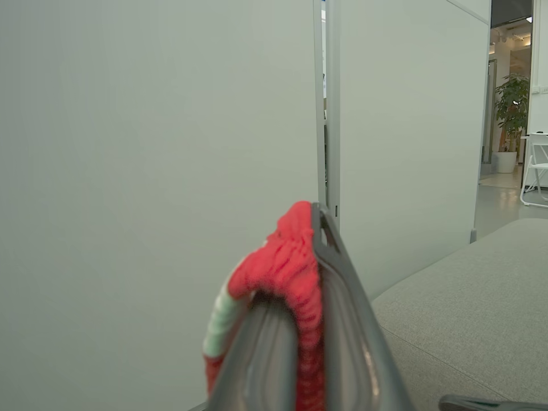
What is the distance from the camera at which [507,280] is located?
57.7 centimetres

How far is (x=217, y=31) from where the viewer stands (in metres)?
0.564

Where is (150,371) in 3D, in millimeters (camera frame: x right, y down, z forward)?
(-262, 355, 623)

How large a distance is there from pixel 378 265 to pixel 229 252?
1.917ft

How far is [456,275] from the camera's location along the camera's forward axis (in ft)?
2.055

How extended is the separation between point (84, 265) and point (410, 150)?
3.279 feet

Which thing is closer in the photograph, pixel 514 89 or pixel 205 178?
pixel 205 178

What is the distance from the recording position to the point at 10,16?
408mm

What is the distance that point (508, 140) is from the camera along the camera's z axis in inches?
154.57

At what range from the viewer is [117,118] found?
50.6 centimetres

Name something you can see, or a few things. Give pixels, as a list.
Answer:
- bunched red waistband [283, 269]

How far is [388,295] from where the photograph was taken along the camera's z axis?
61.4 centimetres

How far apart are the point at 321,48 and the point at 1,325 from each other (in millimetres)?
865

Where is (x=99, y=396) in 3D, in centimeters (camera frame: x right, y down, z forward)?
(-34.5, 37.9, 57.6)

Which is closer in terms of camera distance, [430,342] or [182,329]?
[430,342]

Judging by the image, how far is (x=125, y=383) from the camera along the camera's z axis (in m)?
0.599

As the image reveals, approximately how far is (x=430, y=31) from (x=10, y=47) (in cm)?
113.3

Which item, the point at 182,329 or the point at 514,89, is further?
the point at 514,89
